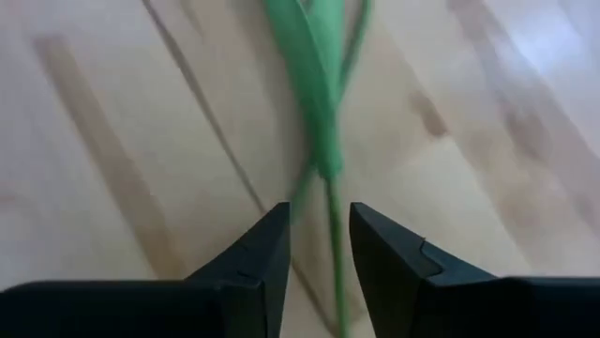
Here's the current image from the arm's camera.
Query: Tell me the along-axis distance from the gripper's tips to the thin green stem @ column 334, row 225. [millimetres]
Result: 7 mm
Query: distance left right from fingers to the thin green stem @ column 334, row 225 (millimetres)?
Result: right by 3 mm
